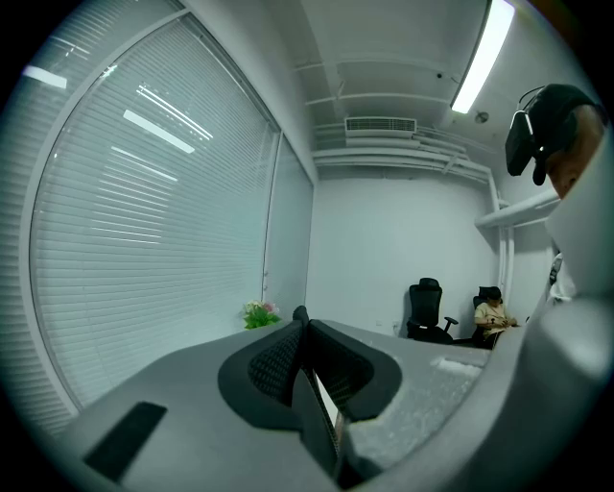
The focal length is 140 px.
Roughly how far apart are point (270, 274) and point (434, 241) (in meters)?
2.489

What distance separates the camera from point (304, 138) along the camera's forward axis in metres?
1.661

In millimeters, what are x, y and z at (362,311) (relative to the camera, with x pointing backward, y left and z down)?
(-2060, -839, 1035)

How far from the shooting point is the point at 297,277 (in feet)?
5.819

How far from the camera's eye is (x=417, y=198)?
6.695 feet

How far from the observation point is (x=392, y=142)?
5.301 ft

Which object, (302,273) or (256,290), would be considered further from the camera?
(302,273)

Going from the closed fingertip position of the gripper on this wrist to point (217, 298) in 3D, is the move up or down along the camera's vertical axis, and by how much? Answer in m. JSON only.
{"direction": "down", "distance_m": 0.215}

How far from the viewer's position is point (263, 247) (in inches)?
40.43

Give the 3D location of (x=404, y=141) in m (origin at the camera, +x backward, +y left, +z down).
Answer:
(-1.562, -1.353, -1.456)

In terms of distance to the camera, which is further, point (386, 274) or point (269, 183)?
point (386, 274)

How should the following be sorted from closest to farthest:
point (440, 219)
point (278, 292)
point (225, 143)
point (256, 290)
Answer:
point (225, 143)
point (256, 290)
point (278, 292)
point (440, 219)

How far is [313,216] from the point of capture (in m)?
2.351

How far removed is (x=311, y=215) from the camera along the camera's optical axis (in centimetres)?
227.1

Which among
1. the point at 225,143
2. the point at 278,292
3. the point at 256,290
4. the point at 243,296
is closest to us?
the point at 225,143

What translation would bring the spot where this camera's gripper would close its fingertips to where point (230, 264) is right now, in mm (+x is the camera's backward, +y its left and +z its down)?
(-624, 430, 53)

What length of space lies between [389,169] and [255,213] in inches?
97.54

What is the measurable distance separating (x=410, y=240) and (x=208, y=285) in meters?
2.521

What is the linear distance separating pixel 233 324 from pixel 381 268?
6.704 ft

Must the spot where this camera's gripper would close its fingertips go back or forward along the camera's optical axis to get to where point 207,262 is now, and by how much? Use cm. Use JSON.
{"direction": "forward", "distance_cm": 48.4}

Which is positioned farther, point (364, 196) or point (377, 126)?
point (364, 196)

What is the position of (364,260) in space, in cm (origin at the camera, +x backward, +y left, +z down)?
(-212.0, -85.4, 24.0)

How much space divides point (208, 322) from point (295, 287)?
1161 mm

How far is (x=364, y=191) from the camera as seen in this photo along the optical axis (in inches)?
88.48

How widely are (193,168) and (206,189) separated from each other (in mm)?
112

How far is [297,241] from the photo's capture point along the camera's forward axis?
1.724 metres

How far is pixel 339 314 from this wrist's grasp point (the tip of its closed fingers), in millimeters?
2314
